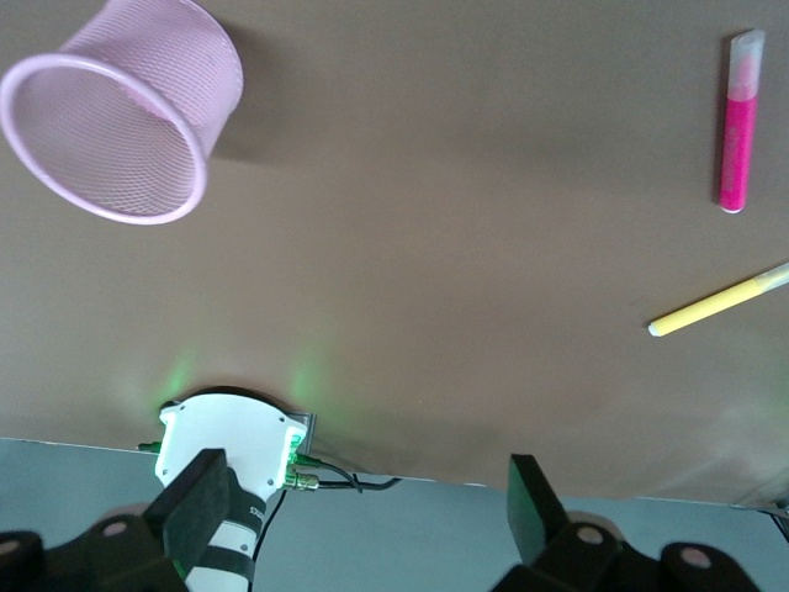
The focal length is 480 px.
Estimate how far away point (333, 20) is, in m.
0.267
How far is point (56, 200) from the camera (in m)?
0.369
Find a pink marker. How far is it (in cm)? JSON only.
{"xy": [739, 122], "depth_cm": 29.7}
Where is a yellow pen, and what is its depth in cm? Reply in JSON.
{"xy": [721, 302], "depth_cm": 42.9}
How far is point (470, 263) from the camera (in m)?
0.411
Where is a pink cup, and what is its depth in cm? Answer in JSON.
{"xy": [125, 111], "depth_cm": 29.4}
